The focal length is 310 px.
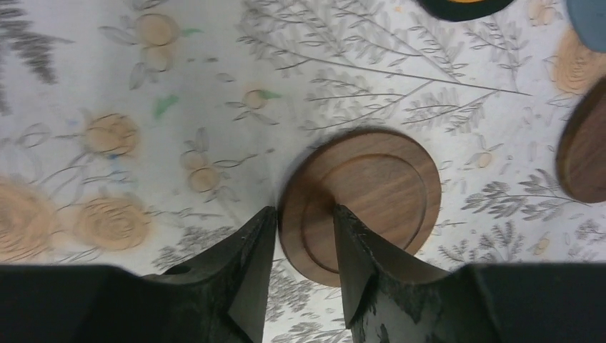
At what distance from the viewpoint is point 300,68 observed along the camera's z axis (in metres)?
0.129

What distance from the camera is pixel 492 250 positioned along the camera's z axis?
0.205 metres

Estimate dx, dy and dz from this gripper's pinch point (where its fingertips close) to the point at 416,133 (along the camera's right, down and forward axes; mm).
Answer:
(57, -39, 6)

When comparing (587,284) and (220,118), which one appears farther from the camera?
(220,118)

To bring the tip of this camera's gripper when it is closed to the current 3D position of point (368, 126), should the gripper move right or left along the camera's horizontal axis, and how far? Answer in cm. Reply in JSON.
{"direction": "right", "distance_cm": 3.0}

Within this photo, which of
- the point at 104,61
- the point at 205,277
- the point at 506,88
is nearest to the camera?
the point at 205,277

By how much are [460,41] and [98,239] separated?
0.187 metres

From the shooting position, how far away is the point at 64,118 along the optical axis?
11.3 centimetres

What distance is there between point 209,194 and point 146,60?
0.194 ft

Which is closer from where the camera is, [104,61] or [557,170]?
[104,61]

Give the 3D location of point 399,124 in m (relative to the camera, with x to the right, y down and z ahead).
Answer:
(0.046, -0.025, 0.152)

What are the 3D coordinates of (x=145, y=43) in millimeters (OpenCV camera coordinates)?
(-58, -48, 111)

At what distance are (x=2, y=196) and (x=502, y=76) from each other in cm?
22.9

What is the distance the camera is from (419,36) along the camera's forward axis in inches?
5.41

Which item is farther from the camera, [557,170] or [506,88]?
[557,170]

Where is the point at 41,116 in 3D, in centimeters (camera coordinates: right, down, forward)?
(-9.6, -2.1, 11.1)

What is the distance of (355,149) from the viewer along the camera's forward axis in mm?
146

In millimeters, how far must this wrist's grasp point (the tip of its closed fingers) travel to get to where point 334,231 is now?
22

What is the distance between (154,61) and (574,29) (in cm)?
20.2

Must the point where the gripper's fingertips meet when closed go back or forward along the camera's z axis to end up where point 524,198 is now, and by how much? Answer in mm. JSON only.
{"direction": "forward", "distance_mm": 46}

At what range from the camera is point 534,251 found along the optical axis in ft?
0.715

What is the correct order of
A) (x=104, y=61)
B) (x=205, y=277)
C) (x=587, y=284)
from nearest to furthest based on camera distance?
(x=587, y=284) < (x=205, y=277) < (x=104, y=61)

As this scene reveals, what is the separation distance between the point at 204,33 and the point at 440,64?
0.106m

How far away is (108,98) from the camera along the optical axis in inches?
4.52

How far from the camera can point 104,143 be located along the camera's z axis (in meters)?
0.120

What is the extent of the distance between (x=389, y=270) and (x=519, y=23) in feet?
0.486

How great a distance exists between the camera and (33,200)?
0.397 ft
